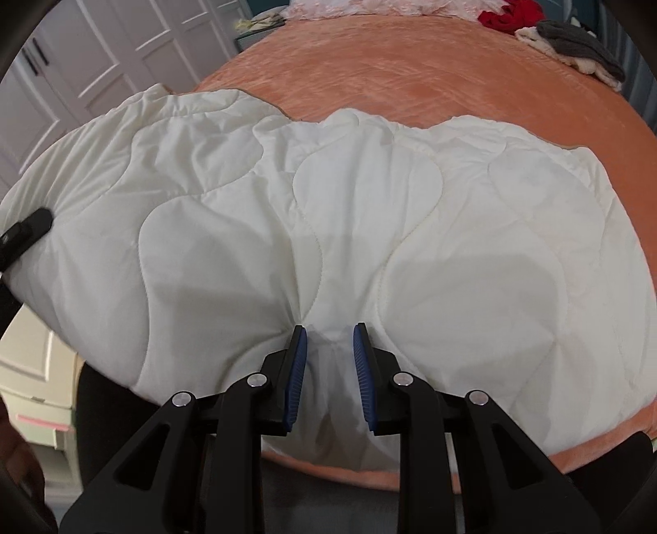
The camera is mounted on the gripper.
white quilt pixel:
<370, 230>
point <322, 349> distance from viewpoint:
11.9 centimeters
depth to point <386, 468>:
9.3 centimeters
